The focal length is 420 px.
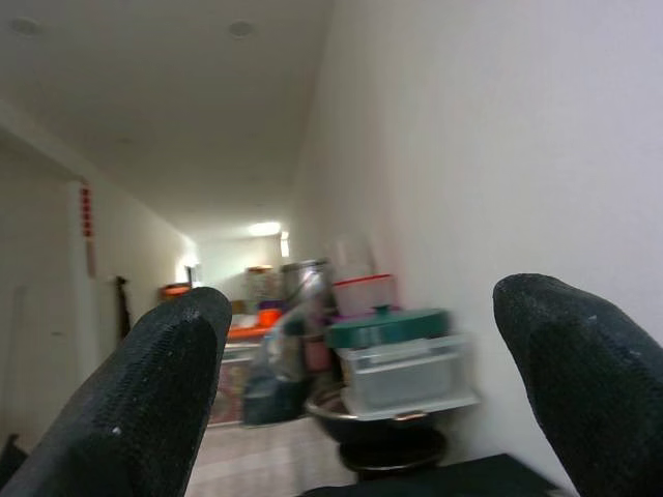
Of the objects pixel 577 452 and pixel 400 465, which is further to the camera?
pixel 400 465

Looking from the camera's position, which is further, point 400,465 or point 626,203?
point 400,465

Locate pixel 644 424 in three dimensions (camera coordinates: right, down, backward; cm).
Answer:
(4.4, 2.5, -6.0)

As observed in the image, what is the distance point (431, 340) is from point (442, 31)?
26.40 inches

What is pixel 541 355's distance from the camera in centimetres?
8.0

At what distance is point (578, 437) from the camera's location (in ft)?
0.238

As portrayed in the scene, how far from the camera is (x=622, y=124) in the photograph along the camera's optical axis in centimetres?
51.3

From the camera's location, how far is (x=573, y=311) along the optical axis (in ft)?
0.245

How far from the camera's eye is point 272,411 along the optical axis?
1020mm

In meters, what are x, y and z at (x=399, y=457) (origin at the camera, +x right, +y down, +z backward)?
(0.126, 0.419, -0.844)

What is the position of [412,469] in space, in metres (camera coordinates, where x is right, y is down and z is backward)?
(0.149, 0.434, -0.824)

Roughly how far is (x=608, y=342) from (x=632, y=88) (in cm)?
56.6

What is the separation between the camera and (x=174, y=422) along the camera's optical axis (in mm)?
68

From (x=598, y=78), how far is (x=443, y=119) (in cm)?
40.8

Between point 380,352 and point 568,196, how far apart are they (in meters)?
0.465

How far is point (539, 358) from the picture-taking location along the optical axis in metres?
0.080

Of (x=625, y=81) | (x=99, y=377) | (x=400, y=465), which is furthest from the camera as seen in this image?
(x=400, y=465)

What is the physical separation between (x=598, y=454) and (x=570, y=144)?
0.624 meters

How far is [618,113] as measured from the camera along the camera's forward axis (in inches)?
20.32

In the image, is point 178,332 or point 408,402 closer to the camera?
point 178,332

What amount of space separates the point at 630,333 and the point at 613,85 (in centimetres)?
58.2

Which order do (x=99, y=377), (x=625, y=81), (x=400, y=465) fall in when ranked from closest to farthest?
(x=99, y=377)
(x=625, y=81)
(x=400, y=465)

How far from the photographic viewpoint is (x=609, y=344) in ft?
0.219
